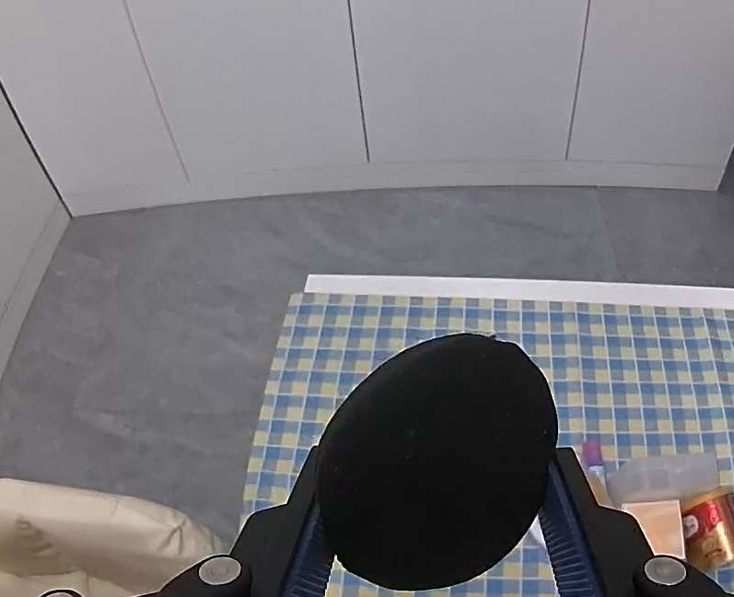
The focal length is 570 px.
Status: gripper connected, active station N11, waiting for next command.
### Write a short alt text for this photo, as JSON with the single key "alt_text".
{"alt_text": "A gripper holds a black rounded object above a checked cloth, with a grey floor and pale panels behind."}

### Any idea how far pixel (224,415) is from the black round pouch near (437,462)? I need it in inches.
39.8 inches.

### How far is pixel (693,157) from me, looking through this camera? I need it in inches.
47.0 inches.

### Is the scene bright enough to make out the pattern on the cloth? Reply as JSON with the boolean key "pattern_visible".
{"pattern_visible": true}

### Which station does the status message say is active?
Station N11

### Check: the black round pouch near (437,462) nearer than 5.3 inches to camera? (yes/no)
Yes.

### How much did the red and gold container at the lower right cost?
The photo doesn't show what it cost, so I can't tell.

